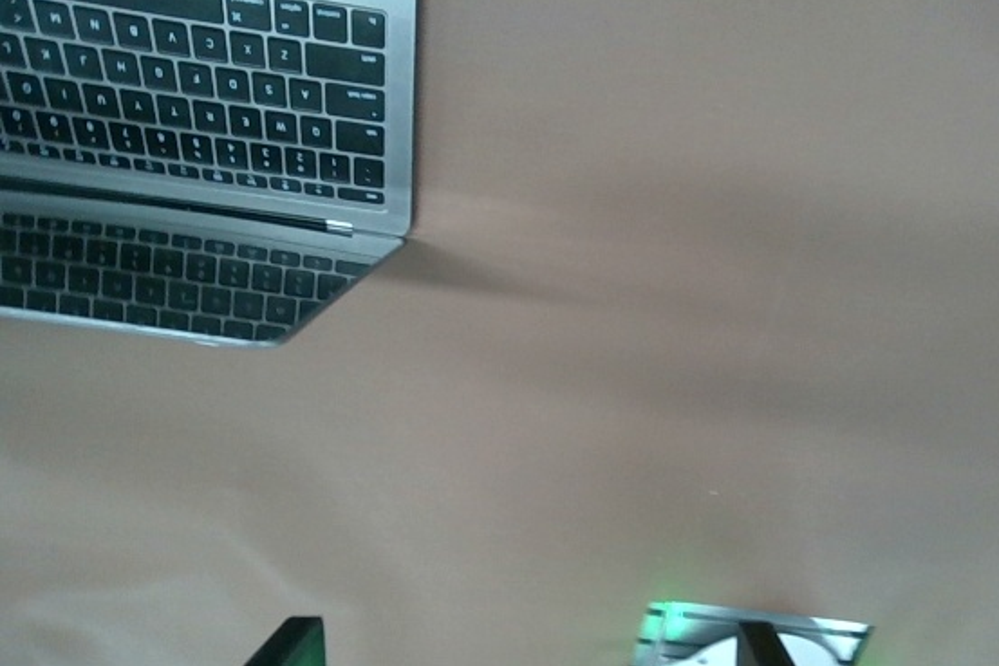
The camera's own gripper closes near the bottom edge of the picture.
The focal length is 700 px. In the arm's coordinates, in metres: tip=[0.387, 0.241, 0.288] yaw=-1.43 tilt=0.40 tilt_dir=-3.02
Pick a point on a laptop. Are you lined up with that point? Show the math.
Laptop: pixel (206, 100)
Spot straight below the gripper: (561, 238)
Error right in the picture ≈ -0.189 m
Error up in the picture ≈ 0.082 m
Picture right, in the arm's axes = (cos(yaw), sin(yaw)) = (cos(-1.43), sin(-1.43)) = (0.140, -0.990)
Picture up, in the arm's axes = (-sin(yaw), cos(yaw)) = (0.990, 0.140)
Move = error right × picture right + error up × picture up = -0.189 × (0.140, -0.990) + 0.082 × (0.990, 0.140) = (0.055, 0.199) m
Goal = tip + move = (0.387, 0.241) + (0.055, 0.199) = (0.442, 0.440) m
Length of the move = √(0.055² + 0.199²) = 0.206 m
Lined up (within 0.02 m)? 0.206 ≥ 0.02, so no
